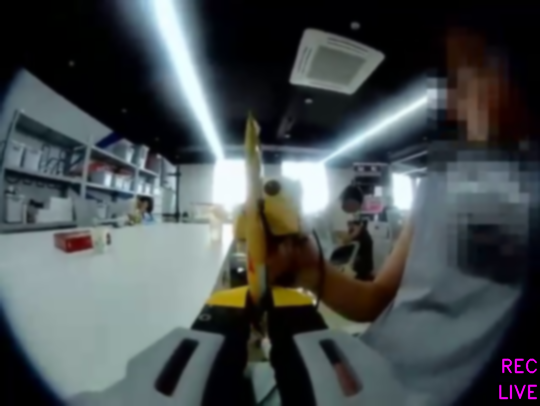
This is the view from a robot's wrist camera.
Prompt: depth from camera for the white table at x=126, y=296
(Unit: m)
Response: ~0.22 m.

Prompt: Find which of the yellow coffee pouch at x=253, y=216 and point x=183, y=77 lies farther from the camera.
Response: Point x=183, y=77.

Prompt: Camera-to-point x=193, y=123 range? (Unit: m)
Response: ~3.23 m.

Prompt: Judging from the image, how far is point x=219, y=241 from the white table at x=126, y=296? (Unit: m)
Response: ~0.63 m.

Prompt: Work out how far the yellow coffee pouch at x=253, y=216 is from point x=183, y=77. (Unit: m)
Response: ~2.51 m.

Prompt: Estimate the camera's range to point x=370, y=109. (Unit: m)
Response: ~2.53 m.

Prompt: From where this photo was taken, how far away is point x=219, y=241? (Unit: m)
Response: ~0.85 m.

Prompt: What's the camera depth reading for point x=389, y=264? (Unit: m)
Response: ~0.31 m.

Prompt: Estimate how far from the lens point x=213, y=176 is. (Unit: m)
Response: ~5.13 m.

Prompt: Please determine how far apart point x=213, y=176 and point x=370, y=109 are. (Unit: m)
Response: ~4.42 m.

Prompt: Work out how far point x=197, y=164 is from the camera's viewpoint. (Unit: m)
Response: ~5.14 m.

